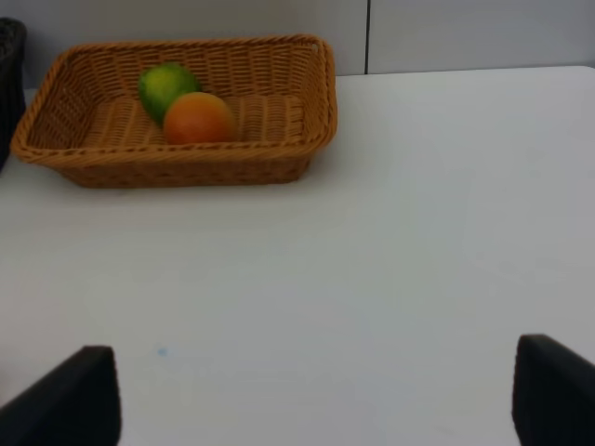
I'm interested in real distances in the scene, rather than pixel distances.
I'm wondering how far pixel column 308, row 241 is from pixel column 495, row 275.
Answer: About 15.9 cm.
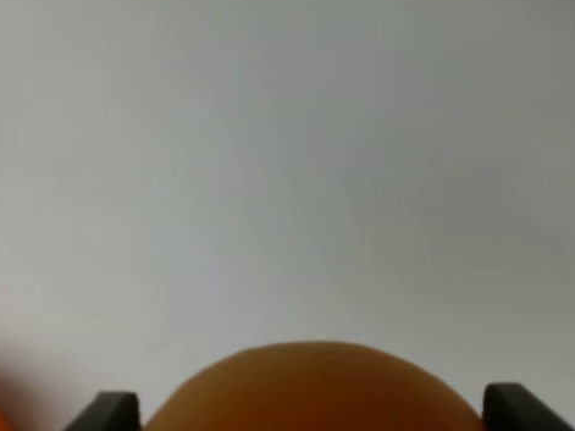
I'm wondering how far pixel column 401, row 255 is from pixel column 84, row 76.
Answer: About 10.8 cm.
